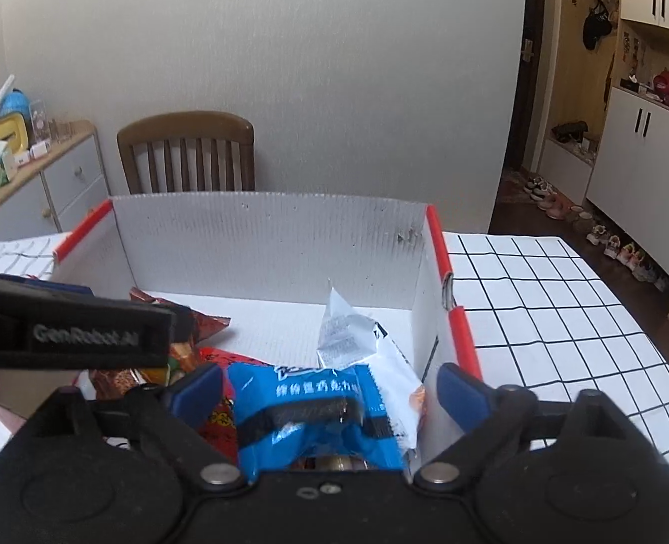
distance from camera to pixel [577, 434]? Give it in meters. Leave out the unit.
0.062
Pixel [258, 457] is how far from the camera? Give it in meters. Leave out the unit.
0.140
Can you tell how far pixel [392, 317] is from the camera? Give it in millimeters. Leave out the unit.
315
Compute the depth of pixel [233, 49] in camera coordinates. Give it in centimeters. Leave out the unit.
82.1
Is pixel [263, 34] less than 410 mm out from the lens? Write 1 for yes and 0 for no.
0
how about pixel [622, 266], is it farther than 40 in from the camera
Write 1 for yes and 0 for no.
1
